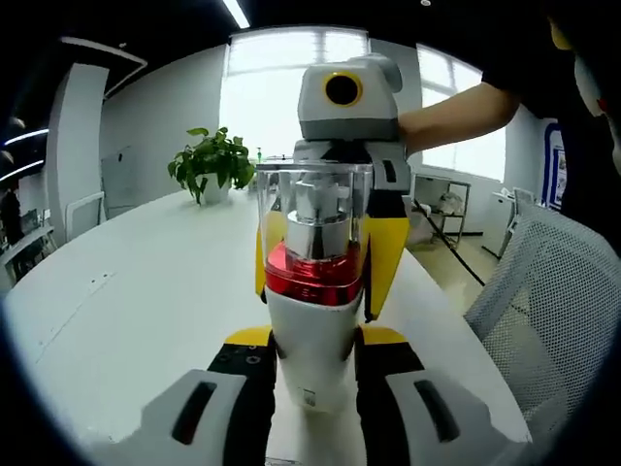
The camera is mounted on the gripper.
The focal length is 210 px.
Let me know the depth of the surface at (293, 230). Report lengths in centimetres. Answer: Estimated at 7 cm.
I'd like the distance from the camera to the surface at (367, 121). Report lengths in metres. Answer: It's about 0.14 m away.
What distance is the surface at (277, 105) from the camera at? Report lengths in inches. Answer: It's roughly 79 in from the lens.
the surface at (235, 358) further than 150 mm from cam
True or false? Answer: False
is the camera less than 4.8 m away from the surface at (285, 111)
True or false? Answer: True
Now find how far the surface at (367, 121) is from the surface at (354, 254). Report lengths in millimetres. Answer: About 113 mm, straight-line.
